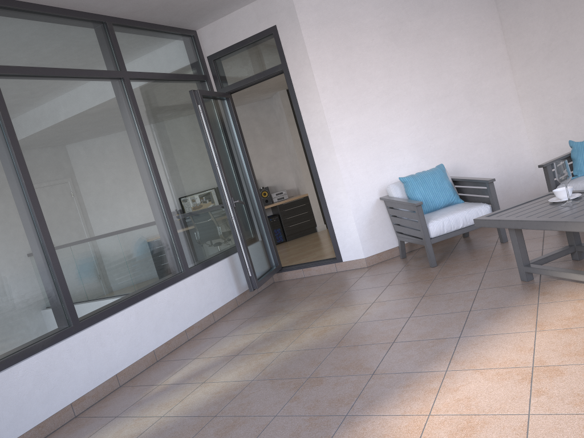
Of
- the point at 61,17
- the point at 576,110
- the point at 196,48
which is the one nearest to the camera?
the point at 61,17

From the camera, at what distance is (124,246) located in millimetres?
4087

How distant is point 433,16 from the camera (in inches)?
211

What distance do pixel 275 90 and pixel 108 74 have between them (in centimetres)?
506

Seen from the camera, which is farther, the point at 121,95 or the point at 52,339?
the point at 121,95

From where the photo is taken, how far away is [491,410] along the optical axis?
2.09 m

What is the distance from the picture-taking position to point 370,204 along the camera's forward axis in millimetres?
5185

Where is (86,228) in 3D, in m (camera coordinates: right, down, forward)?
(-1.55, 0.07, 3.82)

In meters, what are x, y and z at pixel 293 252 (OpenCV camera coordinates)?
(0.02, 0.54, 7.98)

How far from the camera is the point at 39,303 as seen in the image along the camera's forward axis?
338 cm

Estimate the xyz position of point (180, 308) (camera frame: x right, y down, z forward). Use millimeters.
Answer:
(-970, 777, 4402)

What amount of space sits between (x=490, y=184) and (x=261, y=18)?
2767 millimetres

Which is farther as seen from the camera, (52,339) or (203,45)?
(203,45)

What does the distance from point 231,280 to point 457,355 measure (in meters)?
2.84

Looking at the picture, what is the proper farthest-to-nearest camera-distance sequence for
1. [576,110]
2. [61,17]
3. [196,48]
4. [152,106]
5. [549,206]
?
[196,48] > [576,110] > [152,106] > [61,17] > [549,206]

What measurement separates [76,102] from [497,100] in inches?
169

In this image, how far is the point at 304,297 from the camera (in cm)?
472

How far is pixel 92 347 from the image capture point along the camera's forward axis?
3582 millimetres

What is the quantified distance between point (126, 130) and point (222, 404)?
2554 mm

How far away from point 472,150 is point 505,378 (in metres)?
3.66

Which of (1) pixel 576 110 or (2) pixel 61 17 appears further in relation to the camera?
(1) pixel 576 110

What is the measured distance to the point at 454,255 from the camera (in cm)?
468

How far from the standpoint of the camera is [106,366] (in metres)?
3.65
